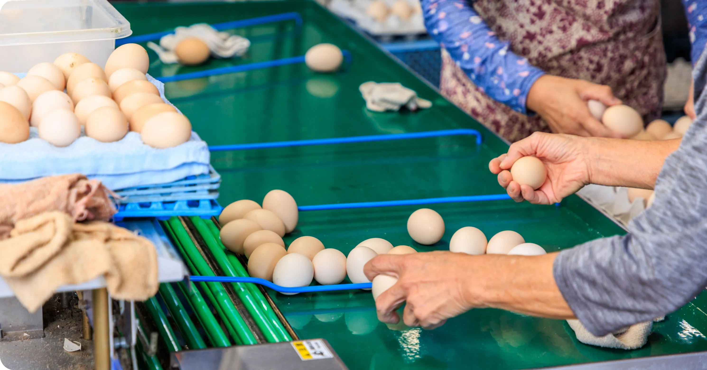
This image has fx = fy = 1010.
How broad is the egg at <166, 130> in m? 0.039
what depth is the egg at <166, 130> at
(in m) 1.091
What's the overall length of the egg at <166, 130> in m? 0.056
